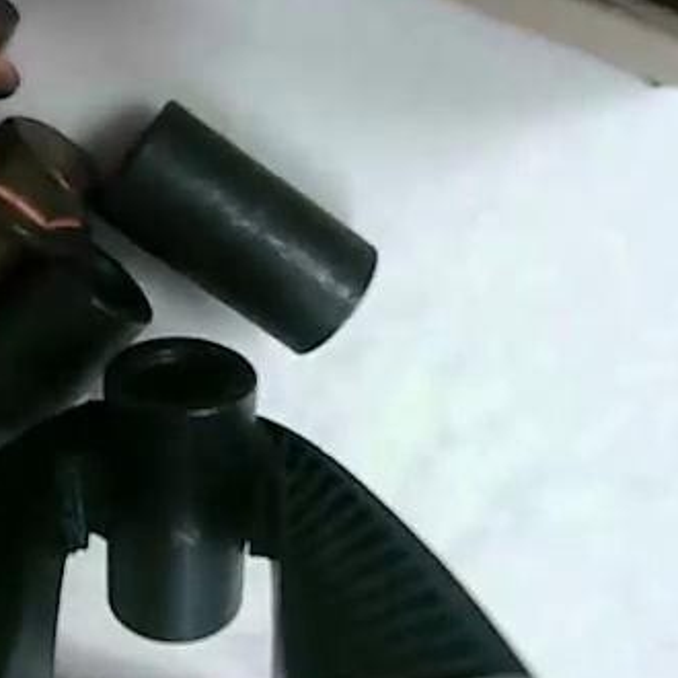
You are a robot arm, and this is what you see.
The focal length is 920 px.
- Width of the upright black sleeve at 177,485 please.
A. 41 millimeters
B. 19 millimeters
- B.
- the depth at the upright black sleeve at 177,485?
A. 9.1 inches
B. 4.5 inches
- B.
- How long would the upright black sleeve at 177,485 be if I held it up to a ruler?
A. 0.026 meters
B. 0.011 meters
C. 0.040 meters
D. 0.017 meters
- C.
